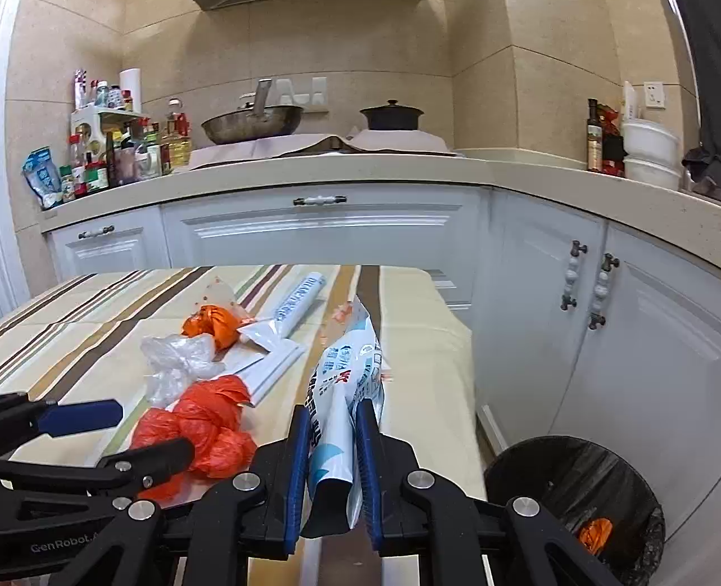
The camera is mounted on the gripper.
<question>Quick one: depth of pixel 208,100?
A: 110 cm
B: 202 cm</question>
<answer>A</answer>
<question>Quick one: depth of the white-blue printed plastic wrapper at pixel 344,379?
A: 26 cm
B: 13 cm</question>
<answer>B</answer>
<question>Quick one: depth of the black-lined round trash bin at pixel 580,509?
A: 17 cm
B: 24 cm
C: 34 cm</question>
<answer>C</answer>
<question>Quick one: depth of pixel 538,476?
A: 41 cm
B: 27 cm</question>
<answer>A</answer>
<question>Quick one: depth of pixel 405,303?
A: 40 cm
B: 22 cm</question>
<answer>A</answer>
